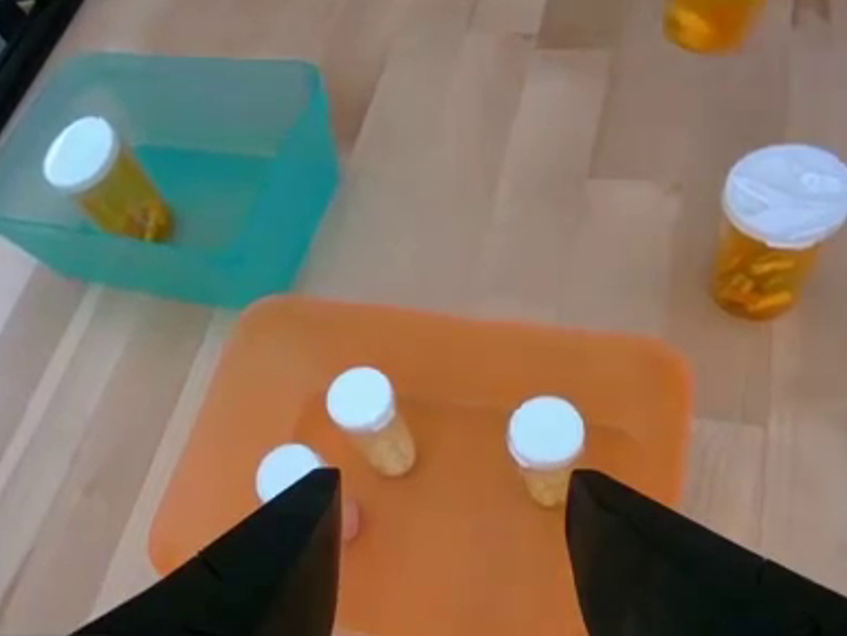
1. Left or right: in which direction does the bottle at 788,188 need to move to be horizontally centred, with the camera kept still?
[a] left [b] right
a
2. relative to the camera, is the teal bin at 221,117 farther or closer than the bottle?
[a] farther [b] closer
a
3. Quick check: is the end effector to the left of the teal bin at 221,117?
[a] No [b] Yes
a
